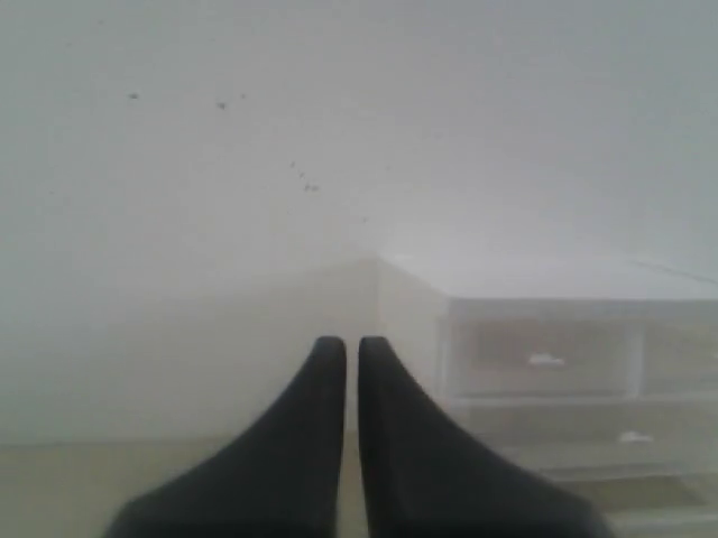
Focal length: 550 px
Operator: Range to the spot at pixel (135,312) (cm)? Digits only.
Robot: 63.8
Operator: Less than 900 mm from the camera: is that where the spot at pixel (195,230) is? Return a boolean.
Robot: True
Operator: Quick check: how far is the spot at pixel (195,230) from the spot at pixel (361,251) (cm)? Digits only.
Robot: 19.5
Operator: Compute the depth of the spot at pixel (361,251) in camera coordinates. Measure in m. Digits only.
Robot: 0.668
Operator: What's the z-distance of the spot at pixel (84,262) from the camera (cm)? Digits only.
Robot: 61.8
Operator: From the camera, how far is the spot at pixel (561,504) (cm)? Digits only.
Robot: 5.7
